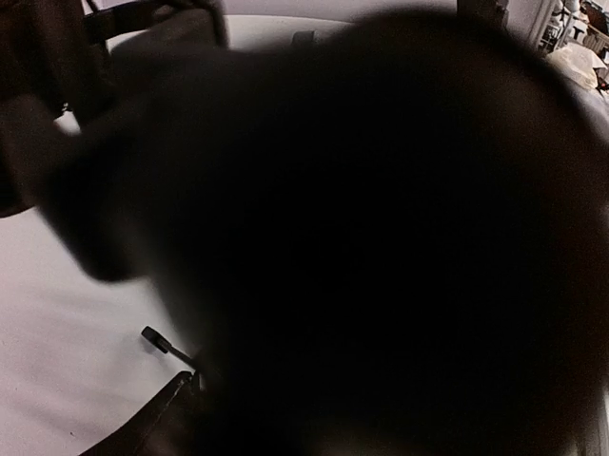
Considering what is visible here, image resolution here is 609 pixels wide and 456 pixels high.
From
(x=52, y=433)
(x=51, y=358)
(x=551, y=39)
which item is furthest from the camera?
(x=551, y=39)

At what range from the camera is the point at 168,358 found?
0.605 feet

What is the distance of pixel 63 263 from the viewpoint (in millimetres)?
218

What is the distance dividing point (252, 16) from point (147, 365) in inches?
25.98

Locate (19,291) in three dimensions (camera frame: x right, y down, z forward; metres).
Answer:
(-0.230, 0.057, 0.198)

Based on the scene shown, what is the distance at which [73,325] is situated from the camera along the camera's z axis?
0.19 m

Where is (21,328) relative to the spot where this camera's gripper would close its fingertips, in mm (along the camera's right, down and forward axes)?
(-213, 30, 87)

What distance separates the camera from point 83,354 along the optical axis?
17.7cm

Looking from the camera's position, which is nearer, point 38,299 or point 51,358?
point 51,358

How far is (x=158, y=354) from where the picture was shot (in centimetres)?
18.5

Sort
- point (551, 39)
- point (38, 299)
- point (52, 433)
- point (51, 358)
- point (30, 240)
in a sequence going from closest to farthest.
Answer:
point (52, 433), point (51, 358), point (38, 299), point (30, 240), point (551, 39)

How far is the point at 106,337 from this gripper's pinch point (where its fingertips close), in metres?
0.16

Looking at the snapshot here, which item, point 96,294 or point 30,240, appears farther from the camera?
point 30,240

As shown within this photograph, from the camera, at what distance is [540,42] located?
555 mm

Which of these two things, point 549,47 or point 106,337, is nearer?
point 106,337

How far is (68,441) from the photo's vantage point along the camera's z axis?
13.9cm

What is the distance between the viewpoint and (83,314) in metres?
0.20

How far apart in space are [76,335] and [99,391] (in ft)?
0.15

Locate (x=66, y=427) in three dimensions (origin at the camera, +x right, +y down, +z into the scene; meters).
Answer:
(-0.150, 0.134, 0.144)

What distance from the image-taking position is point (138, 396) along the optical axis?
0.547 feet

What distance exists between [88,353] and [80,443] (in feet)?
0.21

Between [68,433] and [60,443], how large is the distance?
0.41 inches

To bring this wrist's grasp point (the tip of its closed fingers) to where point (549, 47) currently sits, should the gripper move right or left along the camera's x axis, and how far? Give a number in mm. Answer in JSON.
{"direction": "right", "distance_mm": 652}

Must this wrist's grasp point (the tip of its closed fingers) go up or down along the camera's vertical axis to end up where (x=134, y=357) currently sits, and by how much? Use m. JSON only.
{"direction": "down", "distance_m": 0.036}

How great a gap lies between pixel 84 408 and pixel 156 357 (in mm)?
65

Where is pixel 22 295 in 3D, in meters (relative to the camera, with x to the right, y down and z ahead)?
(-0.225, 0.060, 0.196)

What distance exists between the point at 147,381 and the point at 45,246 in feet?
0.52
